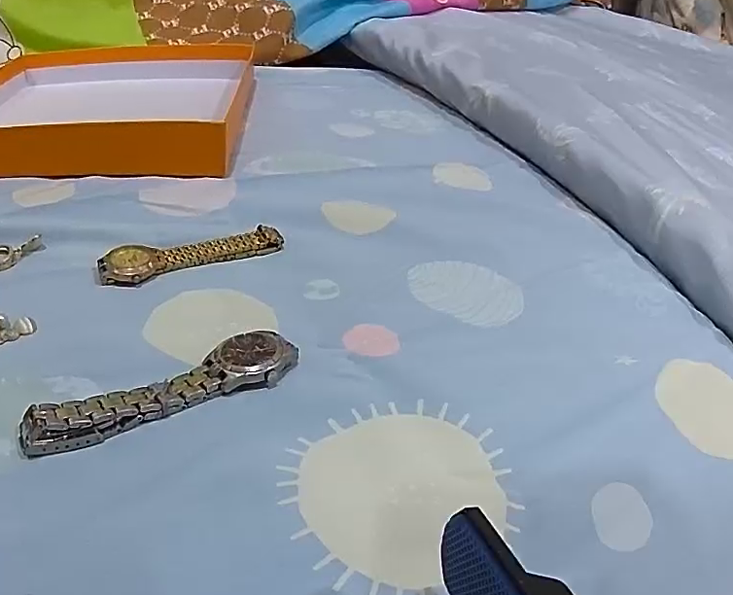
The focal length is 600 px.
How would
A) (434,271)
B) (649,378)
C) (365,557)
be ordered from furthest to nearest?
(434,271) → (649,378) → (365,557)

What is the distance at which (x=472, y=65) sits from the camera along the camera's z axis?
0.457 meters

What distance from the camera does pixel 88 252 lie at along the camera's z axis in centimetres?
24.2

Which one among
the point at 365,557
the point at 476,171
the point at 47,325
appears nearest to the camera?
the point at 365,557

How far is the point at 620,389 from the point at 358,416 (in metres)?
0.105

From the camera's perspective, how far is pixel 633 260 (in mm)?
299

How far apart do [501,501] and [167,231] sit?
0.599ft

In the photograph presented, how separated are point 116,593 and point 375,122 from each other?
1.165 feet

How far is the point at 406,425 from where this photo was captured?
0.186m

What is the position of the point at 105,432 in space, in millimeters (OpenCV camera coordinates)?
(-76, 40, 163)

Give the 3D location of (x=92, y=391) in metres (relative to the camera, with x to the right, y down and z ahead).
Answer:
(-0.087, 0.030, 0.178)

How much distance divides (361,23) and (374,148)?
0.261 m

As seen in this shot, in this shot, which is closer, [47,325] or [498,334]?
[47,325]

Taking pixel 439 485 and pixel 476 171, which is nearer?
pixel 439 485

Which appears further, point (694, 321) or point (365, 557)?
point (694, 321)

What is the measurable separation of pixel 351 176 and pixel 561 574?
235 millimetres

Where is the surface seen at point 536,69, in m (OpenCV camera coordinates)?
(0.153, -0.193, 0.478)

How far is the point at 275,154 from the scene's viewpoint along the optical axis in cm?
34.5

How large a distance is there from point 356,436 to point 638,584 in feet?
0.324

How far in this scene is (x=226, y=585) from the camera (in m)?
0.133

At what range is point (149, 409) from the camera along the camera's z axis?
0.560 ft

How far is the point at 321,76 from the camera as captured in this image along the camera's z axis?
1.653ft

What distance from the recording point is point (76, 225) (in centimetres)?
25.3
